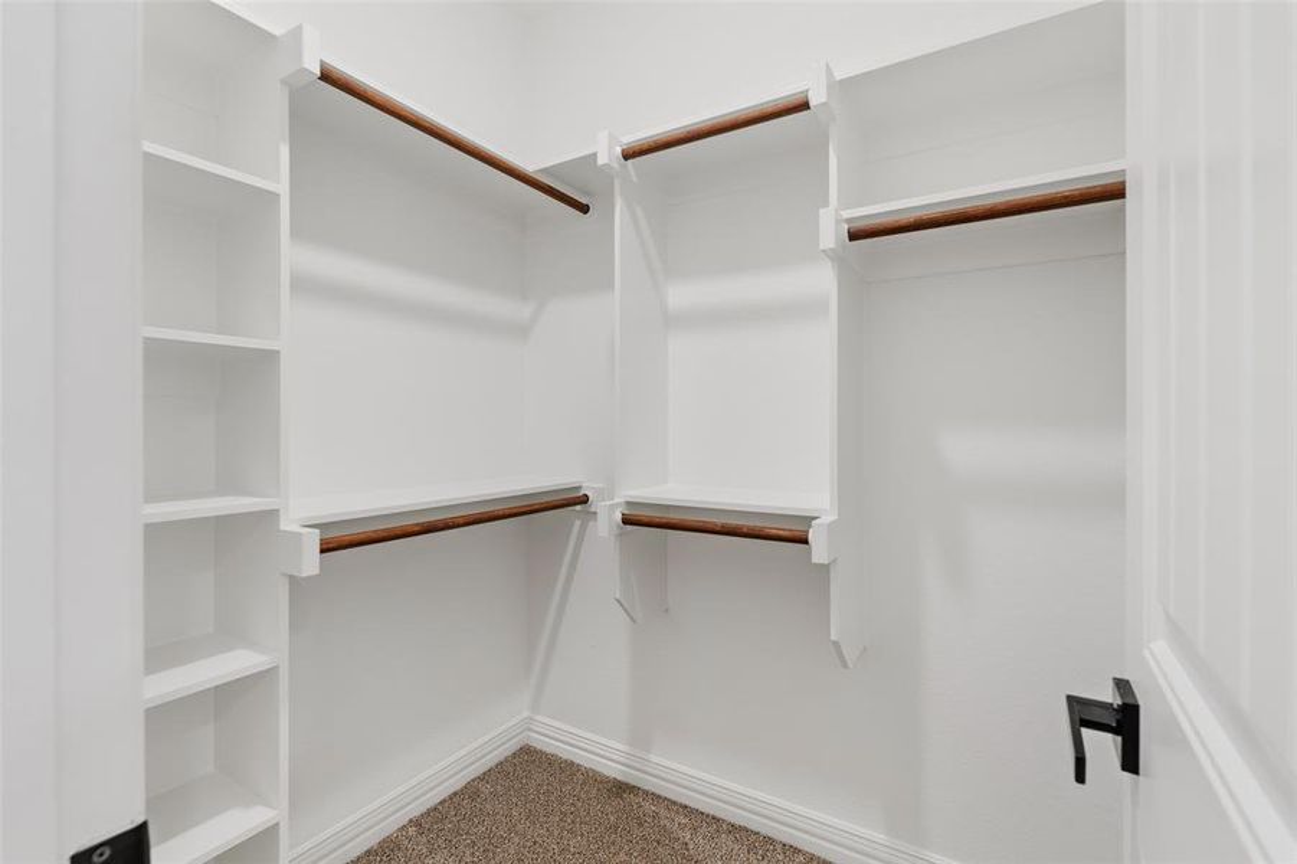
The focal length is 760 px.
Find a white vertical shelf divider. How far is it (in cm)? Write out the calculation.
Pixel: (845, 411)
Opposite edges: (828, 69), (850, 666)
Size in the image = sqrt((850 - 828)^2 + (666 - 69)^2) = 597 px
Real size ≈ 145.5 cm
Depth = focal length * real size / size in the image = 760 * 145.5 / 597 = 185.2 cm
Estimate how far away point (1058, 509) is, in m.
1.795
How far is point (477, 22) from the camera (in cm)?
245.7
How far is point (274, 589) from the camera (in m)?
1.658
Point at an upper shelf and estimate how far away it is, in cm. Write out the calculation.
Pixel: (416, 144)
Opposite edges: (298, 90), (586, 210)
Size in the image = sqrt((586 - 298)^2 + (210 - 90)^2) = 312 px
Real size ≈ 82.2 cm
Depth = focal length * real size / size in the image = 760 * 82.2 / 312 = 200.2 cm
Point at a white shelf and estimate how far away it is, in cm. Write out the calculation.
Pixel: (419, 497)
Opposite edges: (290, 511), (580, 483)
Size in the image = sqrt((580 - 290)^2 + (511 - 483)^2) = 291 px
Real size ≈ 73.9 cm
Depth = focal length * real size / size in the image = 760 * 73.9 / 291 = 193.0 cm
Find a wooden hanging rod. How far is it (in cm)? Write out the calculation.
Pixel: (993, 209)
Opposite edges: (847, 235), (1123, 189)
Size in the image = sqrt((1123 - 847)^2 + (235 - 189)^2) = 280 px
Real size ≈ 58.4 cm
Depth = focal length * real size / size in the image = 760 * 58.4 / 280 = 158.5 cm
